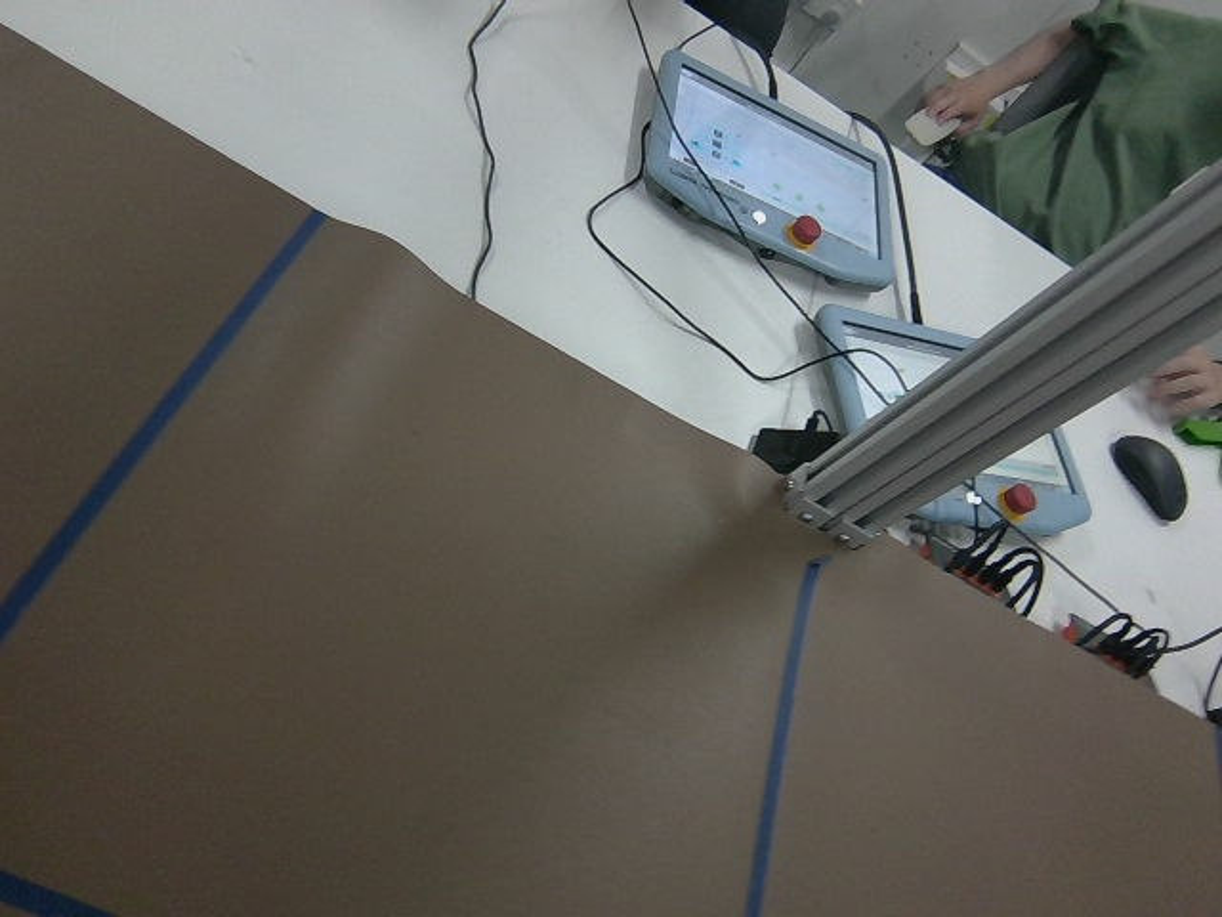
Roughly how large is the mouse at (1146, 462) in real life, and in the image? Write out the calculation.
Physical size ~ 10.3 cm
Edges: (1124, 435), (1183, 508)
Apparent size = sqrt((1183 - 1124)**2 + (508 - 435)**2) = 94 px
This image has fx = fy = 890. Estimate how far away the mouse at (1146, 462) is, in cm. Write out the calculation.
Depth = focal length * physical size / apparent size = 890 * 10.3 / 94 = 97.5 cm
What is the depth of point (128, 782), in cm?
38.9
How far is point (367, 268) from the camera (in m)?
0.566
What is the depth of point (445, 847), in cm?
43.3
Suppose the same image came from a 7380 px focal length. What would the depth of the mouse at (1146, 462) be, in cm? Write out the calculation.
Depth = focal length * physical size / apparent size = 7380 * 10.3 / 94 = 808.7 cm
